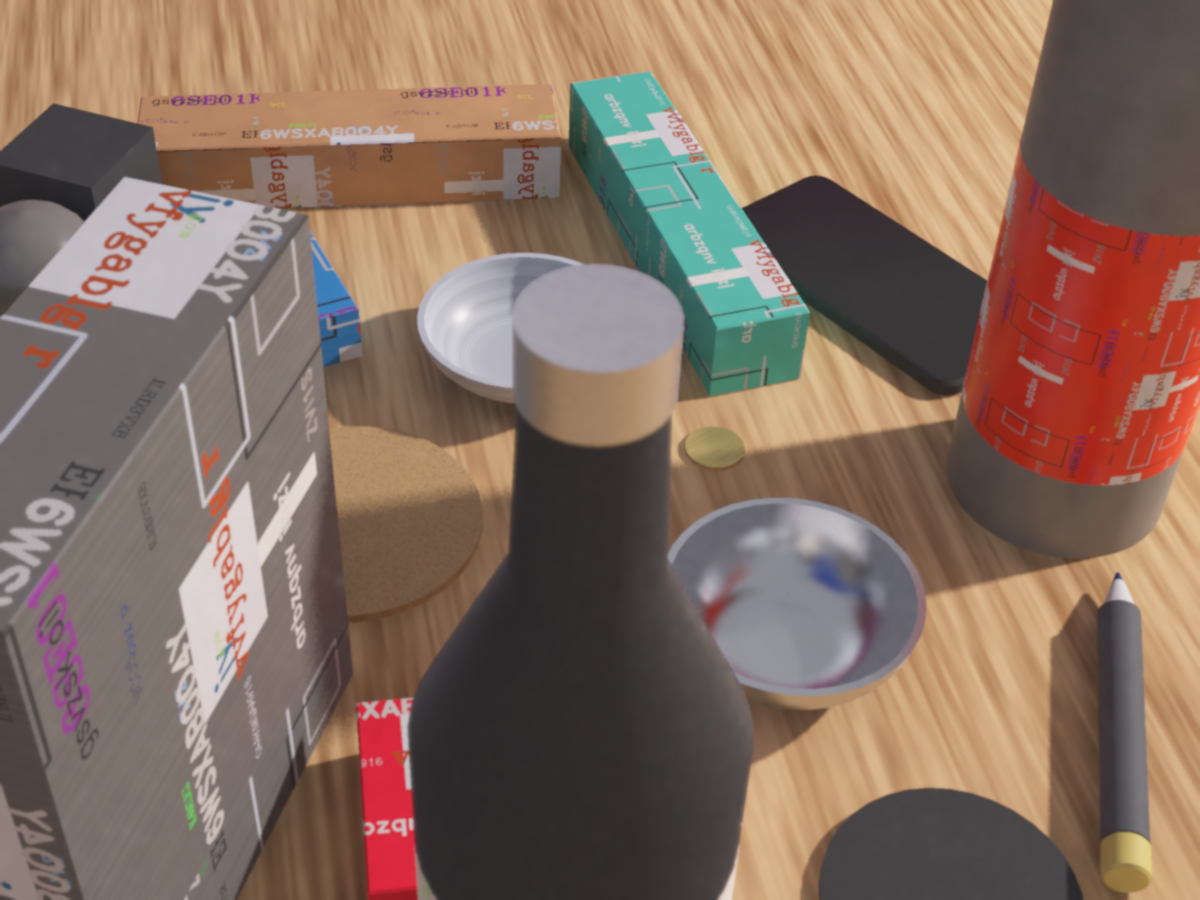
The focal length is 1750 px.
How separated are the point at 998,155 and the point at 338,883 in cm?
52.1

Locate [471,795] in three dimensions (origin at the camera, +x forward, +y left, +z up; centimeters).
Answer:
(36.0, 2.6, -7.1)

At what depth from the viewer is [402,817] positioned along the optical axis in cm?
55.4

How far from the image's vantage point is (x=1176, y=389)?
63.2cm

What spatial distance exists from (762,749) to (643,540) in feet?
0.991

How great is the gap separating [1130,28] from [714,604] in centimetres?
25.0

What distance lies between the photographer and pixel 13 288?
28.61 inches

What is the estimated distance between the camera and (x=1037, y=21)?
3.258 ft

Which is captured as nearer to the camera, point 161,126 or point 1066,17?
point 1066,17

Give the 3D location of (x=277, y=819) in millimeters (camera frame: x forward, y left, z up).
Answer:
(584, 107, -123)

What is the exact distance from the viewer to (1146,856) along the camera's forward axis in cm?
56.9

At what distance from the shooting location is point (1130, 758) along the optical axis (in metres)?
0.596

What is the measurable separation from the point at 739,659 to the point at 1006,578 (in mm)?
116

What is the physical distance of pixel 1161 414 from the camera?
63.8 cm

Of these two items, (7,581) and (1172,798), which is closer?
(7,581)

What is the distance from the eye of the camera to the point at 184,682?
480mm
